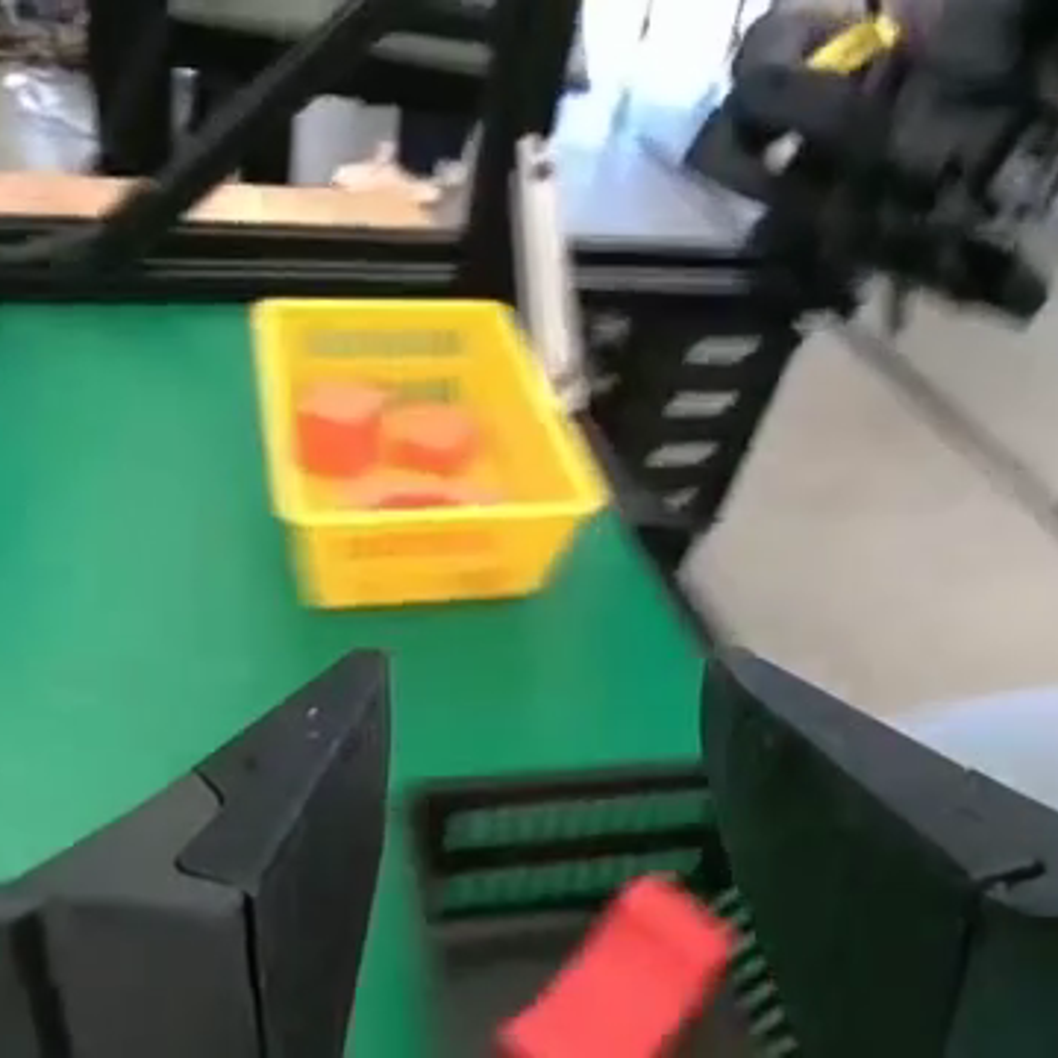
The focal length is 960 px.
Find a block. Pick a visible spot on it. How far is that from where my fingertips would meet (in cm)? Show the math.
Where the fingertips would meet: pixel (545, 705), depth ≈ 11.0 cm
Block: pixel (342, 407), depth ≈ 41.0 cm
Forward = object depth − fingertip depth = 41.0 − 11.0 = 30.0 cm
Right of the fingertips ≈ -6.0 cm
Down from the fingertips ≈ -7.6 cm
Distance = √(forward² + right² + down²) = √(30.0² + (-6.0)² + (-7.6)²) = 31.5 cm
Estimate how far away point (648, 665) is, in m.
0.364
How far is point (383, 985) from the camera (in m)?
0.257
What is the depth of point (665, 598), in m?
0.399
